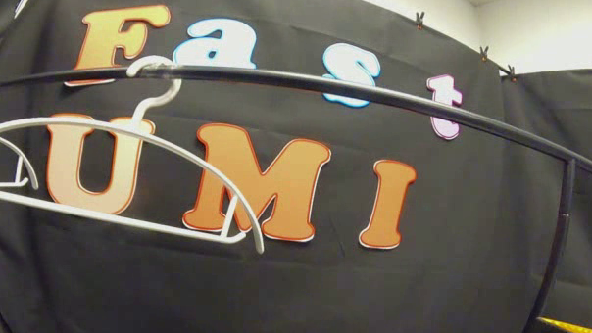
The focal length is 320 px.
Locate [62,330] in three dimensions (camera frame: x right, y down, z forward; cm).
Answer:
(-71.6, 52.8, 62.6)

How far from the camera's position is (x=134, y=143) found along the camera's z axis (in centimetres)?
68.3

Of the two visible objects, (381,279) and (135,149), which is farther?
(381,279)

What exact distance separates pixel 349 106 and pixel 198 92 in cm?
38.8

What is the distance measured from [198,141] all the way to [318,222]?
383mm

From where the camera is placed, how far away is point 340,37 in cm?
84.0

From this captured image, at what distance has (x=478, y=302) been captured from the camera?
2.768ft

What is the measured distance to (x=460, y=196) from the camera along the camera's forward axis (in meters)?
0.910

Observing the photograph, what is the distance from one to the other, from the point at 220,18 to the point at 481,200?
1.017m

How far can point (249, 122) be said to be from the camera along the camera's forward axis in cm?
75.9

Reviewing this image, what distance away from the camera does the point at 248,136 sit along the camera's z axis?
0.755m

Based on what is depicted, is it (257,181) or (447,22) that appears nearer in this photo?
(257,181)

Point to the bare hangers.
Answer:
(109, 180)

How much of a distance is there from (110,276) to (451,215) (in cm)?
102.4

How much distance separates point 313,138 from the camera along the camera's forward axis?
0.798m

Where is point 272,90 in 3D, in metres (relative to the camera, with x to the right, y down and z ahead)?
(-0.055, -0.221, 0.777)

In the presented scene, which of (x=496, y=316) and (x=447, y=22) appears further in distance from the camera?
(x=447, y=22)

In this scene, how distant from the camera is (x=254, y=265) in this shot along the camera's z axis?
765mm
